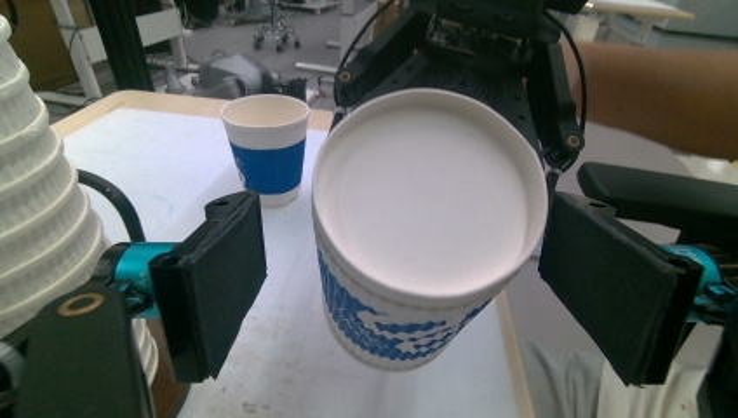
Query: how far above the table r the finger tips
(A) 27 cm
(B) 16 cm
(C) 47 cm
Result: B
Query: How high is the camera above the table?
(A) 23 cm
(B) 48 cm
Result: A
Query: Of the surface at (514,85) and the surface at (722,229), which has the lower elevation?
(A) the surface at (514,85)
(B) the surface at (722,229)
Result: B
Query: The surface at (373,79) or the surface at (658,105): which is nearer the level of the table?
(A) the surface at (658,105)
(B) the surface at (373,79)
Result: A
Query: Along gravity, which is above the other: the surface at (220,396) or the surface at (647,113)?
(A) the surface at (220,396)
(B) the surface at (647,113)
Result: B
